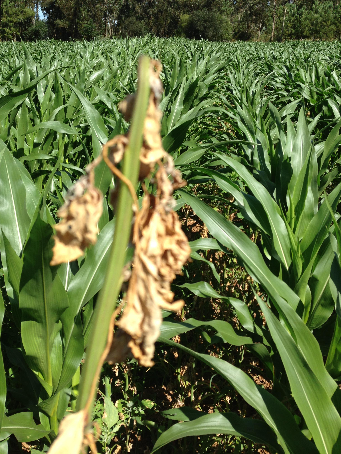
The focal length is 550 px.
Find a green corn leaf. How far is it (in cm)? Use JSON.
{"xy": [41, 303], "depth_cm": 88.7}
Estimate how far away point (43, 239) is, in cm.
85.0
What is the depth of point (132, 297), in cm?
44.5
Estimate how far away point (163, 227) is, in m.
0.457
